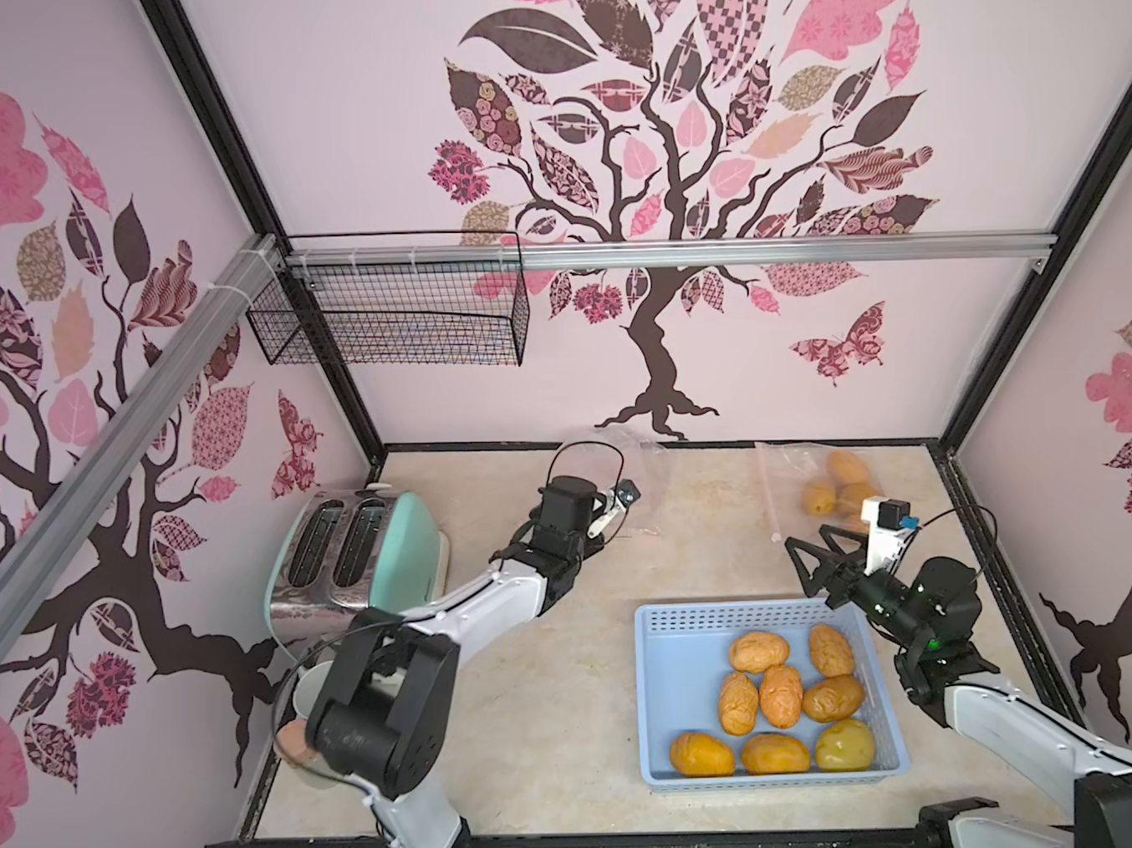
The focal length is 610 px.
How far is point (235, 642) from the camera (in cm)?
85.3
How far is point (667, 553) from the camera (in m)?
1.066
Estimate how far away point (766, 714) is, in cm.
85.2
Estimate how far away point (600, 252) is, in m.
0.943
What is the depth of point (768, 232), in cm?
94.9
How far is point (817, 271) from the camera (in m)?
1.006
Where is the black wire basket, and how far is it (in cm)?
(459, 313), 80.3 cm
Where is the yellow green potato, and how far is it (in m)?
(848, 741), 0.822 m
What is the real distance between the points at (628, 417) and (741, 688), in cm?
59.7
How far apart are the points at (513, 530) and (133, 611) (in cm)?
42.7
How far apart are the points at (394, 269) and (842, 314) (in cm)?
74.5
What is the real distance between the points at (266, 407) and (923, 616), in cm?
90.6
